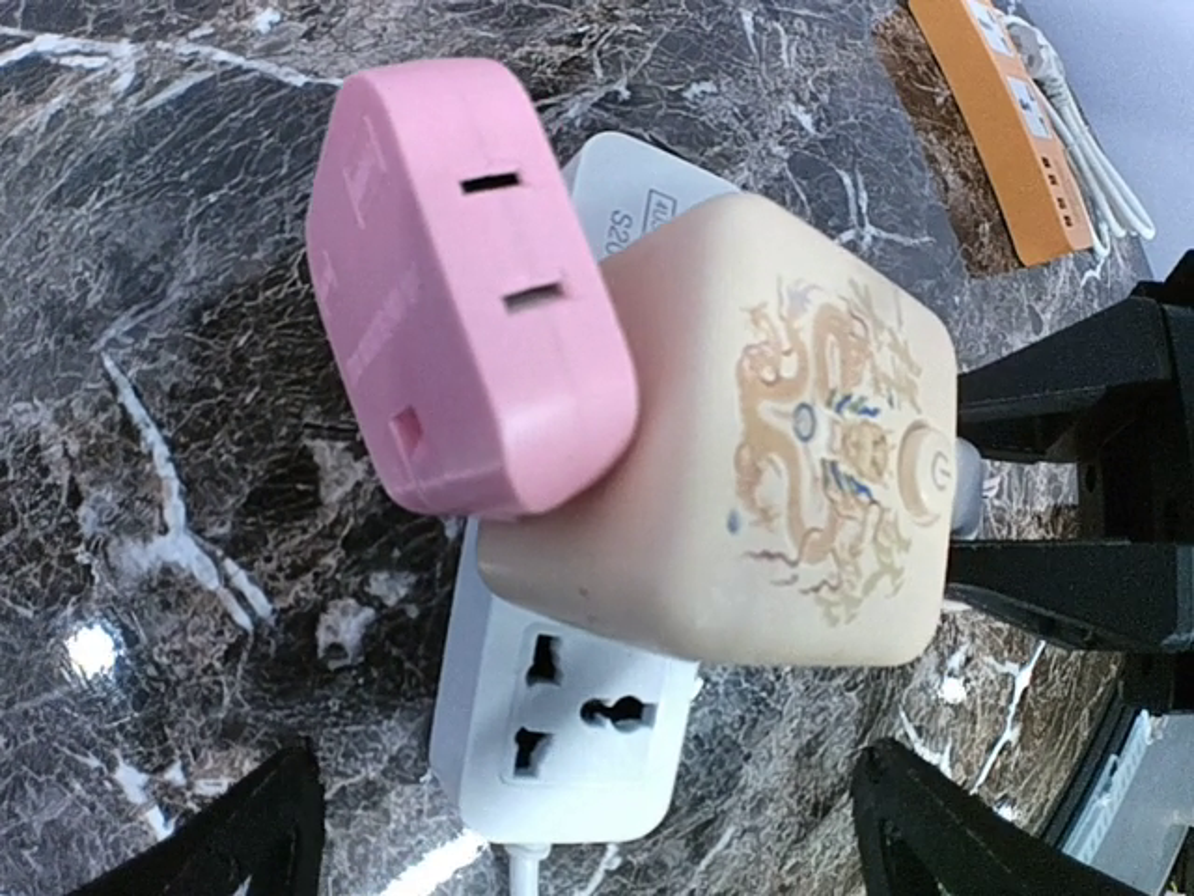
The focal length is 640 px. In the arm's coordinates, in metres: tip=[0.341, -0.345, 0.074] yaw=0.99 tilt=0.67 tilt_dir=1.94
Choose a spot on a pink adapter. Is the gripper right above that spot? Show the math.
Pink adapter: pixel (467, 308)
Spot straight below the gripper: (536, 739)
Offset right in the picture ~ -0.028 m
Offset up in the picture ~ 0.063 m
Picture right, in the arm's axes = (cos(yaw), sin(yaw)) = (cos(0.99), sin(0.99)) = (0.549, 0.836)
Picture up, in the arm's axes = (-sin(yaw), cos(yaw)) = (-0.836, 0.549)
Move = offset right * picture right + offset up * picture up = -0.028 * (0.549, 0.836) + 0.063 * (-0.836, 0.549) = (-0.068, 0.011) m
New position = tip + move = (0.341, -0.345) + (-0.068, 0.011) = (0.273, -0.334) m
Distance to move = sqrt((-0.068)**2 + 0.011**2) = 0.069 m
Lined up (within 0.02 m)? 0.069 >= 0.02, so no
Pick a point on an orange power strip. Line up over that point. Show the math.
Orange power strip: pixel (1021, 154)
Spot straight below the gripper: (536, 739)
Offset right in the picture ~ 0.248 m
Offset up in the picture ~ 0.209 m
Picture right, in the arm's axes = (cos(yaw), sin(yaw)) = (cos(0.99), sin(0.99)) = (0.549, 0.836)
Picture up, in the arm's axes = (-sin(yaw), cos(yaw)) = (-0.836, 0.549)
Move = offset right * picture right + offset up * picture up = 0.248 * (0.549, 0.836) + 0.209 * (-0.836, 0.549) = (-0.039, 0.322) m
New position = tip + move = (0.341, -0.345) + (-0.039, 0.322) = (0.302, -0.023) m
Distance to move = sqrt((-0.039)**2 + 0.322**2) = 0.324 m
Already lined up (within 0.02 m)? 0.324 >= 0.02, so no
